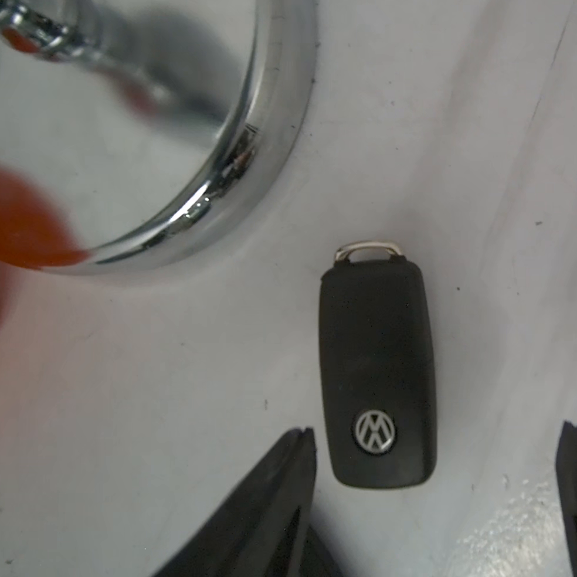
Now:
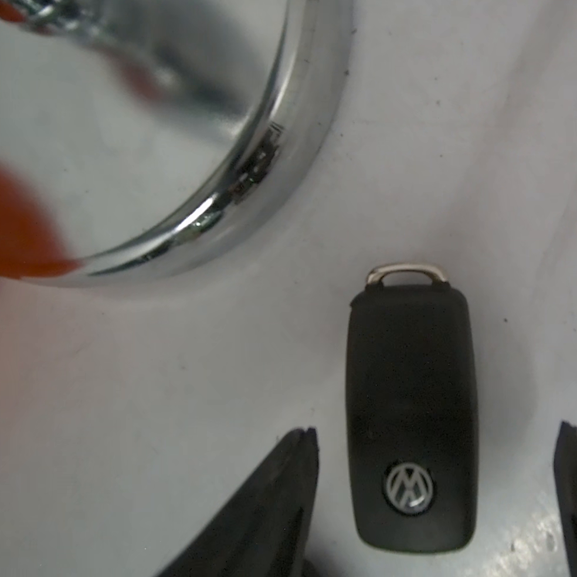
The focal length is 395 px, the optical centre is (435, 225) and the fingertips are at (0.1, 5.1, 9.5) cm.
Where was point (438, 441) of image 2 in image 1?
[398, 388]
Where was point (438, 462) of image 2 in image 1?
[399, 406]
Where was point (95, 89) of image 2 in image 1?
[98, 105]
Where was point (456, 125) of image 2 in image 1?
[409, 121]
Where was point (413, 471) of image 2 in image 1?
[377, 417]
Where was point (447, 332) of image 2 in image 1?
[403, 298]
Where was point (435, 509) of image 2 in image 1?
[398, 447]
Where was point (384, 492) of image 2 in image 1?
[354, 436]
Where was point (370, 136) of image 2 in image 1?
[336, 135]
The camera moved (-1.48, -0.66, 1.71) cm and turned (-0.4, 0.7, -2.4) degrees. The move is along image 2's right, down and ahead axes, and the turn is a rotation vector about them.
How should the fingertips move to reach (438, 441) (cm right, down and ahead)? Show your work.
Match in image 1: (398, 388)
Lens distortion: small
Without the rotation = (398, 388) rotated by (0.4, -0.7, 2.4) degrees = (387, 383)
Shift in y = 383 - 441 = -58 px
Pixels from centre = 383 - 225 = 158 px
Depth = (focal length × move down - pixels from centre × move ahead) / shift = (395 × (-0.66) - 158 × 1.71) / (-58) = (-260.7 - 270.18) / (-58) = -530.88 / (-58) = 9.2 cm
Right of the camera ≈ 0.1 cm
Down from the camera ≈ 4.7 cm
From the fingertips = (right, down, depth) - fingertips = (0.1, 4.7, 9.2) - (0.1, 5.1, 9.5) = (0.0, -0.4, -0.3) cm
Between the fingers? yes
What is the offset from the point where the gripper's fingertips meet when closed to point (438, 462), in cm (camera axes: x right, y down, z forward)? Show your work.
Match in image 1: (399, 406)
Lens distortion: small
Without the rotation = (399, 406) rotated by (0.4, -0.7, 2.4) degrees = (387, 401)
Shift in y = 401 - 462 = -61 px
Pixels from centre = 401 - 225 = 176 px
Depth = (focal length × move down - pixels from centre × move ahead) / shift = (395 × (-0.66) - 176 × 1.71) / (-61) = (-260.7 - 300.96) / (-61) = -561.66 / (-61) = 9.2 cm
Right of the camera ≈ 0.1 cm
Down from the camera ≈ 5.1 cm
From the fingertips = (right, down, depth) - fingertips = (0.1, 5.1, 9.2) - (0.1, 5.1, 9.5) = (0.0, 0.0, -0.3) cm
Between the fingers? yes
